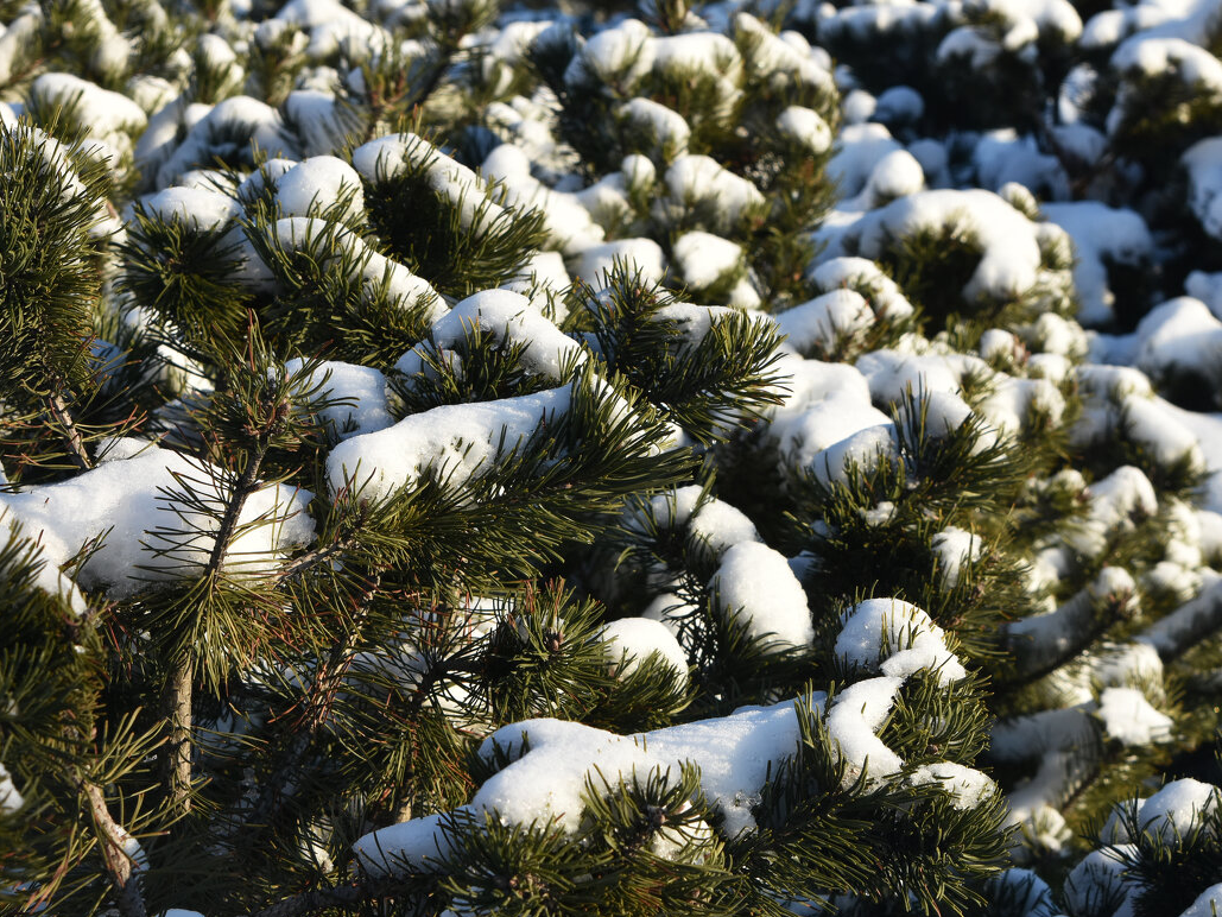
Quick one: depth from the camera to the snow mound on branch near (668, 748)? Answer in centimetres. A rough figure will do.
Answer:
75
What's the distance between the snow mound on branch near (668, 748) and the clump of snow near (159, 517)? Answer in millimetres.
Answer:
355
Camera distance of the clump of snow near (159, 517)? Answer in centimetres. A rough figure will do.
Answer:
74
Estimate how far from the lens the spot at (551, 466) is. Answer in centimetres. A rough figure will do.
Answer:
76
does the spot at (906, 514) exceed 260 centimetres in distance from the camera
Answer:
no
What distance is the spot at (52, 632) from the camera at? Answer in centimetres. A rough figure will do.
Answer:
66
